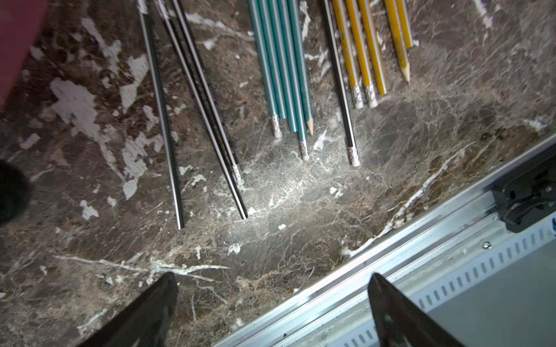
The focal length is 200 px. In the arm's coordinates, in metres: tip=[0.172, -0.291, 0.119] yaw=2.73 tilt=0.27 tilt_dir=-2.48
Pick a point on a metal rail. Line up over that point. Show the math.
Metal rail: pixel (409, 254)
Where the gripper would land: (257, 200)
Error right in the picture ≈ 0.183 m
Error up in the picture ≈ -0.074 m
Picture right, in the arm's axes = (cos(yaw), sin(yaw)) = (cos(2.73), sin(2.73)) = (-0.916, 0.400)
Picture up, in the arm's axes = (-sin(yaw), cos(yaw)) = (-0.400, -0.916)
Move = error right * picture right + error up * picture up = 0.183 * (-0.916, 0.400) + (-0.074) * (-0.400, -0.916) = (-0.138, 0.141) m
Target = tip + move = (0.172, -0.291) + (-0.138, 0.141) = (0.034, -0.150) m
Length of the move = sqrt((-0.138)^2 + 0.141^2) = 0.197 m
Already lined up (within 0.02 m)? 0.197 >= 0.02, so no
